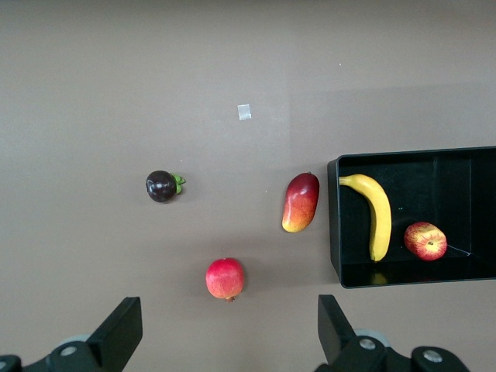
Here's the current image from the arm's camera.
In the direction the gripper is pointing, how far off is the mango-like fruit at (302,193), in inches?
16.1 inches.
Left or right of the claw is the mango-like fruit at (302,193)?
Right.
